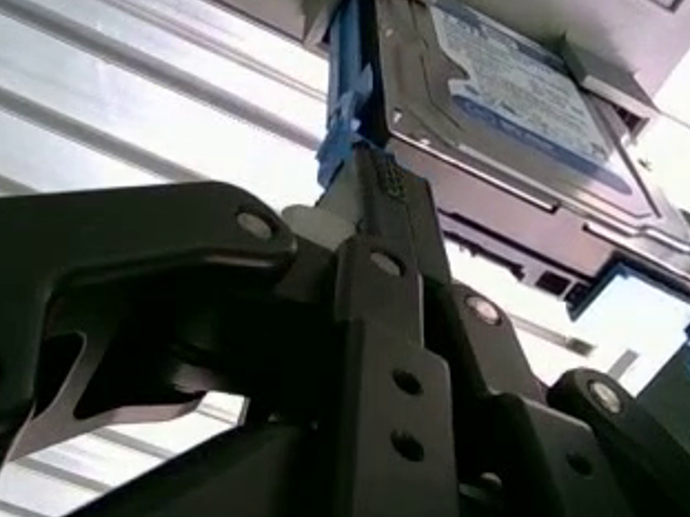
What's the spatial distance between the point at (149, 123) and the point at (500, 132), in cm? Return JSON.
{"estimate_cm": 18}

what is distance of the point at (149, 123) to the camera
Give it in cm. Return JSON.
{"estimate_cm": 36}

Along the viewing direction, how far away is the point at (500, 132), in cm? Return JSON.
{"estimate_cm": 23}

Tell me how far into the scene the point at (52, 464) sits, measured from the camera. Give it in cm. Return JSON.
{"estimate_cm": 46}

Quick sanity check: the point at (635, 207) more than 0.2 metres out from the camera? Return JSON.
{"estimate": true}

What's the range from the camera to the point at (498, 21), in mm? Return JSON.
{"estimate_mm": 332}

